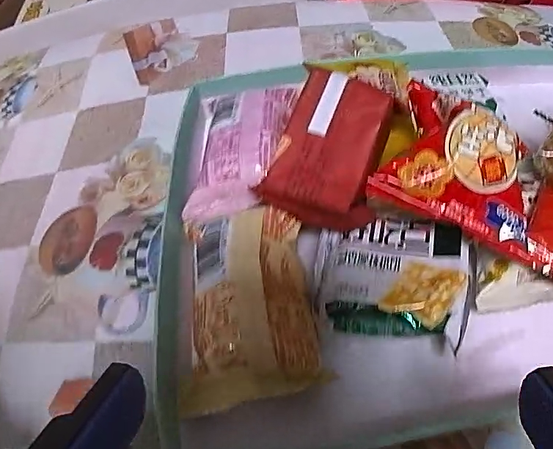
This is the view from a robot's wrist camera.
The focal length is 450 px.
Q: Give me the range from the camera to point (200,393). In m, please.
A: 0.170 meters
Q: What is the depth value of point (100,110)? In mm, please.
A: 331 millimeters
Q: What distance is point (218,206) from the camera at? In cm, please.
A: 21.9 centimeters
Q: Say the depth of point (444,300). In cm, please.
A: 17.1 centimeters
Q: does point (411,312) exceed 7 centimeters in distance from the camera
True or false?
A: true
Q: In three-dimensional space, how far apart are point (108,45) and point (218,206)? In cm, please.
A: 25.5 centimeters
